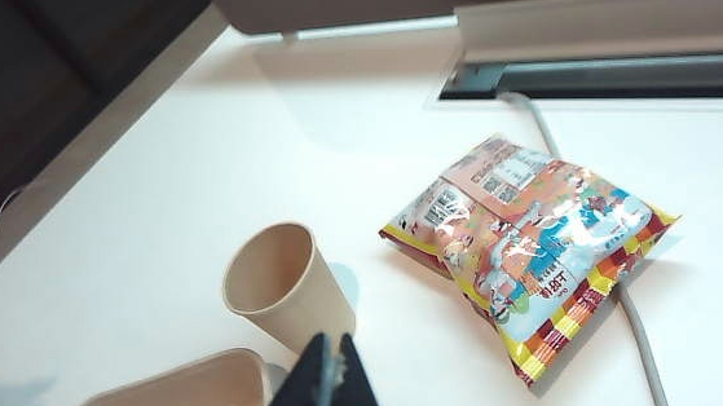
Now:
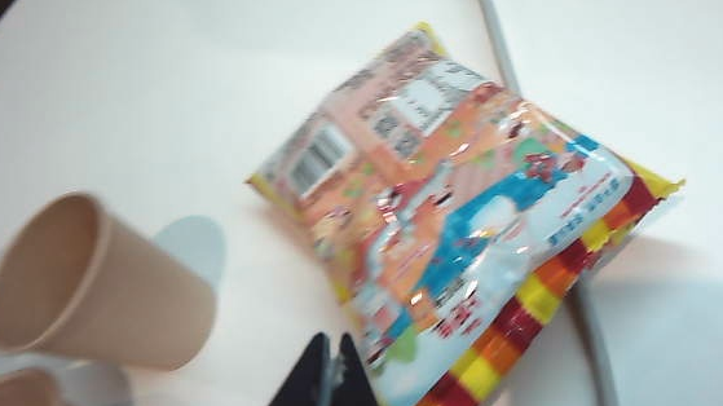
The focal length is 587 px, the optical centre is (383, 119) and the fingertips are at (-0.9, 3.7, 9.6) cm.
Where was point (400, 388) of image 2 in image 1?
[519, 329]
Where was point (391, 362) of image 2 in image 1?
[512, 314]
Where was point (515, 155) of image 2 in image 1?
[581, 198]
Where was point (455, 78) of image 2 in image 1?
[536, 157]
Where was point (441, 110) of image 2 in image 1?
[529, 175]
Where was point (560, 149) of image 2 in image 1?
[608, 194]
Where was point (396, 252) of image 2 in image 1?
[510, 252]
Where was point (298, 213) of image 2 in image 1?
[429, 243]
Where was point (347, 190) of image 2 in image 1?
[467, 224]
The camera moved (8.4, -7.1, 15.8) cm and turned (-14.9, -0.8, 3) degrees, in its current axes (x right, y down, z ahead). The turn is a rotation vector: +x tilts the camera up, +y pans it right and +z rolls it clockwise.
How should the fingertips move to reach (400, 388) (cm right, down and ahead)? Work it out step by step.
In image 1: (519, 329)
Lens distortion: small
Without the rotation = (519, 329) rotated by (14.9, 0.8, -3) degrees = (527, 162)
Parallax in y = 162 - 388 = -226 px
Pixels from centre = 162 - 119 = 43 px
Depth = (focal length × move down - pixels from centre × move ahead) / parallax = (587 × (-7.1) - 43 × 15.8) / (-226) = (-4167.7 - 679.4) / (-226) = -4847.1 / (-226) = 21.4 cm
Right of the camera = (x - centre x) × depth / focal length = (400 - 383) × 21.4 / 587 = 0.6 cm
Down from the camera = (y - centre y) × depth / focal length = (388 - 119) × 21.4 / 587 = 9.8 cm
Offset = (right, down, depth) - fingertips = (0.6, 9.8, 21.4) - (-0.9, 3.7, 9.6) = (1.5, 6.1, 11.8) cm
Between the fingers? no
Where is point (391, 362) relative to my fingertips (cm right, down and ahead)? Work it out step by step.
In image 1: (512, 314)
Lens distortion: small
Without the rotation = (512, 314) rotated by (14.9, 0.8, -3) degrees = (520, 148)
Parallax in y = 148 - 362 = -214 px
Pixels from centre = 148 - 119 = 29 px
Depth = (focal length × move down - pixels from centre × move ahead) / parallax = (587 × (-7.1) - 29 × 15.8) / (-214) = (-4167.7 - 458.2) / (-214) = -4625.9 / (-214) = 21.6 cm
Right of the camera = (x - centre x) × depth / focal length = (391 - 383) × 21.6 / 587 = 0.3 cm
Down from the camera = (y - centre y) × depth / focal length = (362 - 119) × 21.6 / 587 = 8.9 cm
Offset = (right, down, depth) - fingertips = (0.3, 8.9, 21.6) - (-0.9, 3.7, 9.6) = (1.2, 5.2, 12.0) cm
Between the fingers? no
